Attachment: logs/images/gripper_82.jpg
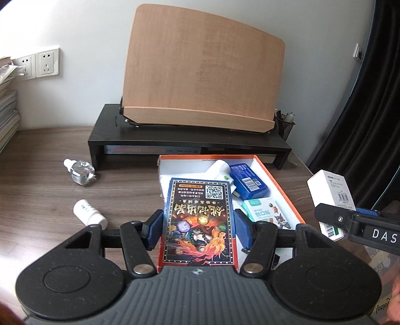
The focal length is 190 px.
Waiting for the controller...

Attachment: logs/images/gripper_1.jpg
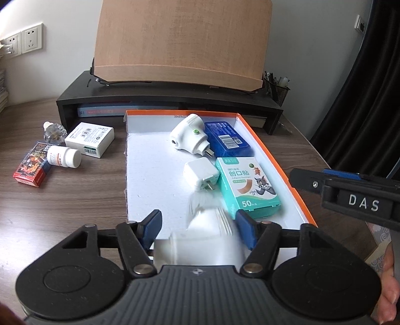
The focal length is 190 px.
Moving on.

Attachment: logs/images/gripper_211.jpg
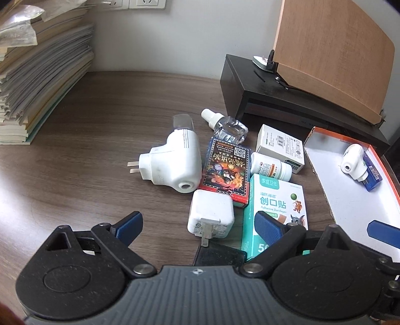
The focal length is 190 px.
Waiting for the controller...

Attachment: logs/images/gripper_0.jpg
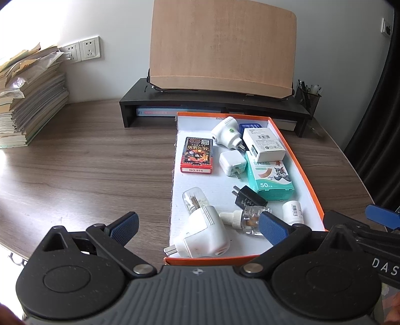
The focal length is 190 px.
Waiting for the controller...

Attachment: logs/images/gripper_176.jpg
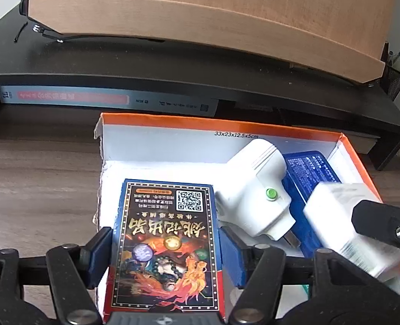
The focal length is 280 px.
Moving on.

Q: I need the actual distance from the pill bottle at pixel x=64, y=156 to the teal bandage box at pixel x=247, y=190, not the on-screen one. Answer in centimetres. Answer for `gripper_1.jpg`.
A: They're about 27.8 cm apart.
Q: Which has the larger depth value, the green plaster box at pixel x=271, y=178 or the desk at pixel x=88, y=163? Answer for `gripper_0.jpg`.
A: I'd go with the desk.
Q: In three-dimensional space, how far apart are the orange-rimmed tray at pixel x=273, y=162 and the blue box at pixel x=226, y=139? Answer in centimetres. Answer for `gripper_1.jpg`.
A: My estimate is 9.0 cm.
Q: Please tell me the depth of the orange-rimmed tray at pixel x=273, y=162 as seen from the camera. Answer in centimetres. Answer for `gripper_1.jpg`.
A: Close to 28.5 cm.
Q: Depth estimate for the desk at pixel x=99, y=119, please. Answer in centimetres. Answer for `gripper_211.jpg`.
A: It's 26.9 cm away.
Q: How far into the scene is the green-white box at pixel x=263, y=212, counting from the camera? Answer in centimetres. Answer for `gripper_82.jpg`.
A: Estimated at 31.7 cm.
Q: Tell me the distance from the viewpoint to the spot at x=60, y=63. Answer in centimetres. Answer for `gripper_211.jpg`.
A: Depth: 23.9 cm.
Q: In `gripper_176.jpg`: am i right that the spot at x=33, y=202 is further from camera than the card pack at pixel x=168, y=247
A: Yes.
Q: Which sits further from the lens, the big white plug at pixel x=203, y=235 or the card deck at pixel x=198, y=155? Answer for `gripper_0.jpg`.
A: Farther: the card deck
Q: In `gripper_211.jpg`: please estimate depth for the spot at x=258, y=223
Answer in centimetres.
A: 13.1 cm from the camera.
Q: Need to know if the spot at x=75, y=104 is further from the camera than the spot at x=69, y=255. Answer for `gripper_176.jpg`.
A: Yes.
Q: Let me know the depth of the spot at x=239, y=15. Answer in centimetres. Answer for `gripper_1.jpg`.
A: I'd say 30.7 cm.
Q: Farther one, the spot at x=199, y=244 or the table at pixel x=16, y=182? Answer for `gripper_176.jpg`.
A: That's the table at pixel x=16, y=182.
